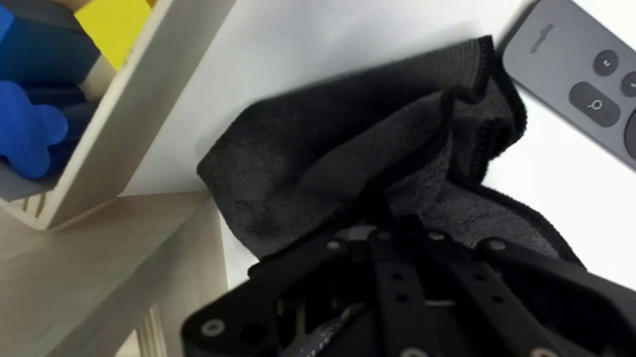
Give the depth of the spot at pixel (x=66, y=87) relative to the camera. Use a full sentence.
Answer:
The camera is separated from the spot at pixel (x=66, y=87) by 18.3 cm.
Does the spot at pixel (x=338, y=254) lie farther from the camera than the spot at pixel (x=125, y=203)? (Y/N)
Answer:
N.
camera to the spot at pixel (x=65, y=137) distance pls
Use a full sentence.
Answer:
The spot at pixel (x=65, y=137) sits 16.3 cm from the camera.
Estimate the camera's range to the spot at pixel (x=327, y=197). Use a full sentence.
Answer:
The estimated depth of the spot at pixel (x=327, y=197) from the camera is 16.7 cm.
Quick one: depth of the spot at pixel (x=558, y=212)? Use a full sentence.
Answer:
The spot at pixel (x=558, y=212) is at a depth of 21.5 cm.
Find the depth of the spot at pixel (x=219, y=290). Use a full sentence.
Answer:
The range from the camera to the spot at pixel (x=219, y=290) is 20.4 cm.
